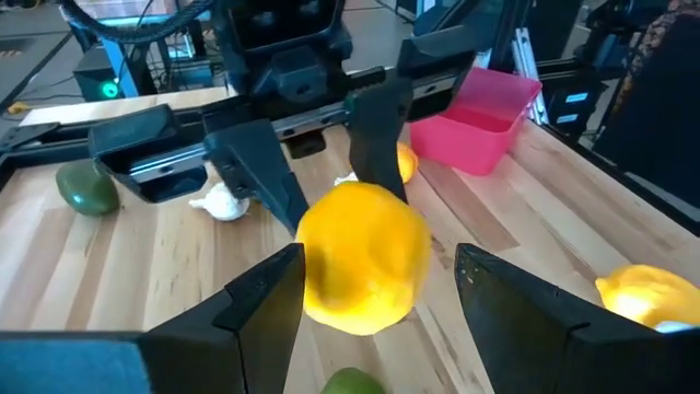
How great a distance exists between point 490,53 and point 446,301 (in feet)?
1.478

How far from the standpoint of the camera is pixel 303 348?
0.276 m

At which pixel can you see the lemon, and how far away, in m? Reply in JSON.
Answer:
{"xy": [364, 257], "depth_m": 0.109}

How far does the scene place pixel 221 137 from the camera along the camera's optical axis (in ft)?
0.484

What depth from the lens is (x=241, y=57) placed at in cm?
15.7

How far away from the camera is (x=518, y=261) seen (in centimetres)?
34.1

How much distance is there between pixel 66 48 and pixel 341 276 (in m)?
4.439

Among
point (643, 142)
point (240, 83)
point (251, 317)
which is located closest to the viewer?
point (251, 317)

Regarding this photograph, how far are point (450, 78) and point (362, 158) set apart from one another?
0.221ft

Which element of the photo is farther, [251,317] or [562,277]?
[562,277]

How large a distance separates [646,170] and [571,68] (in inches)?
61.10

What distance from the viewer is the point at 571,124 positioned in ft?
2.272

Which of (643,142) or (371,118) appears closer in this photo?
(371,118)

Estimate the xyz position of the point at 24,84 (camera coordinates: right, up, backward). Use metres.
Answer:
(-2.537, 0.891, -2.717)

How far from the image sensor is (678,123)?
5.311 feet

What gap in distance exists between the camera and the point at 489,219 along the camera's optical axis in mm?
384

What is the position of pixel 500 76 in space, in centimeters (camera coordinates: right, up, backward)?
(21.8, 18.2, -51.9)

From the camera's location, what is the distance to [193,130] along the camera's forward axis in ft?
0.519
